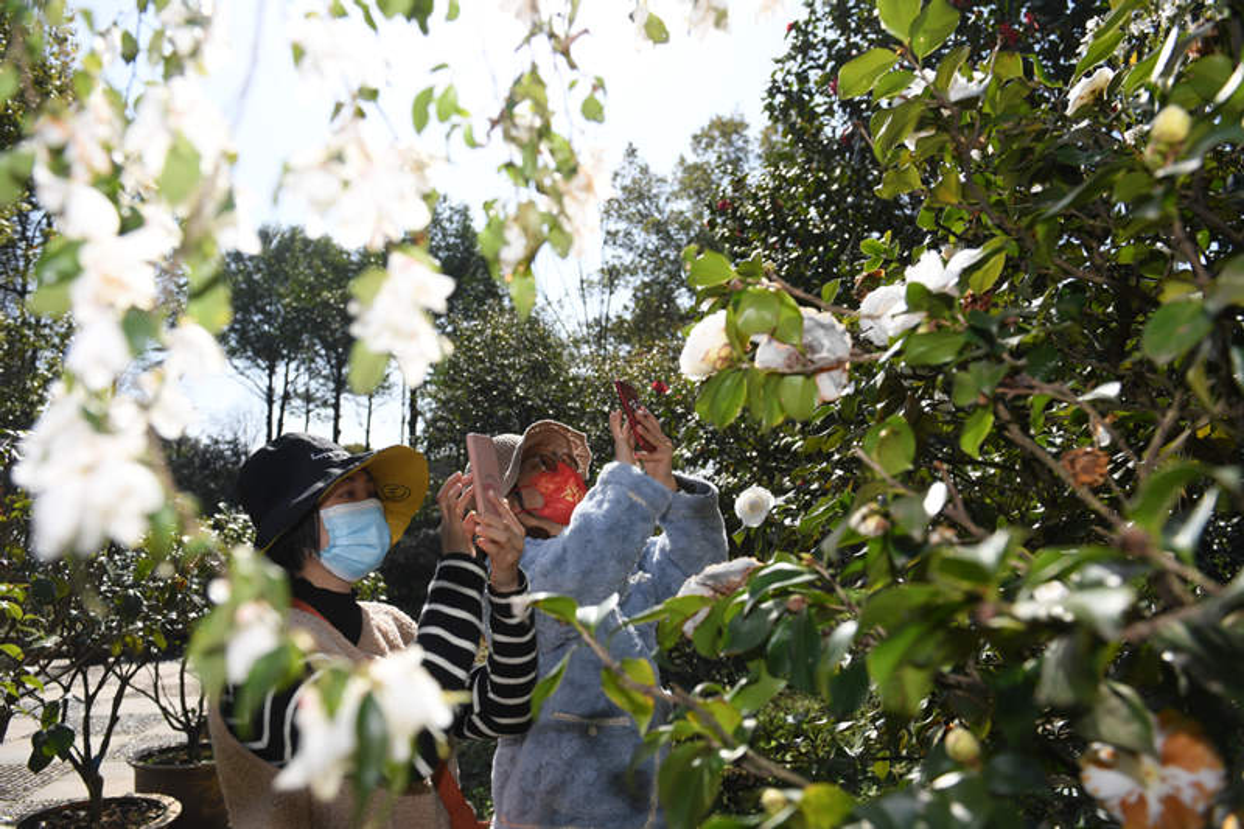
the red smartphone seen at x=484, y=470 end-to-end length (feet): 0.4
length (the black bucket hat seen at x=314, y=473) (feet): 1.0
